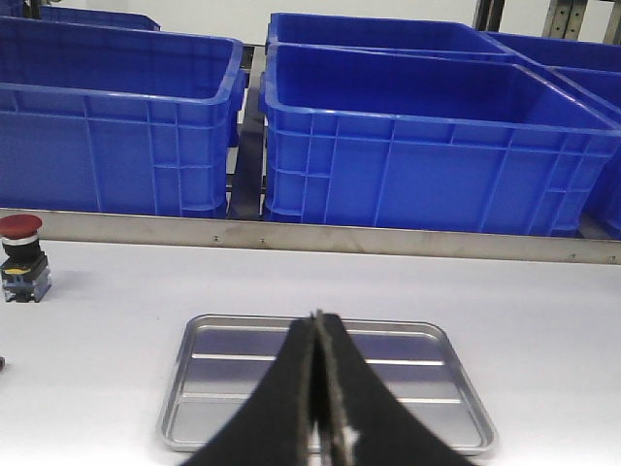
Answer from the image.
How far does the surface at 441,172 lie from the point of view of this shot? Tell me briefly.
The surface at 441,172 sits 56.7 centimeters from the camera.
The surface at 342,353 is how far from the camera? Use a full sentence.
In this image, the depth of the surface at 342,353 is roughly 9.3 centimeters.
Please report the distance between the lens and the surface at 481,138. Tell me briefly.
The scene depth at the surface at 481,138 is 54.4 centimeters.
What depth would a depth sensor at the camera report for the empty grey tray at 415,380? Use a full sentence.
The camera sees the empty grey tray at 415,380 at a depth of 39.8 centimeters.
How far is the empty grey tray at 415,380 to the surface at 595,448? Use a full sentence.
Between the empty grey tray at 415,380 and the surface at 595,448, the distance is 13.4 centimeters.
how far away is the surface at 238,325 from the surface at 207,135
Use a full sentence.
The real-world distance between the surface at 207,135 and the surface at 238,325 is approximately 21.5 centimeters.
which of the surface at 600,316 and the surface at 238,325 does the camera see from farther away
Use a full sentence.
When the surface at 600,316 and the surface at 238,325 are compared by camera distance, the farther is the surface at 600,316.
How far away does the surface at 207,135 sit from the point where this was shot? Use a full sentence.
Seen from the camera, the surface at 207,135 lies at a depth of 52.8 centimeters.
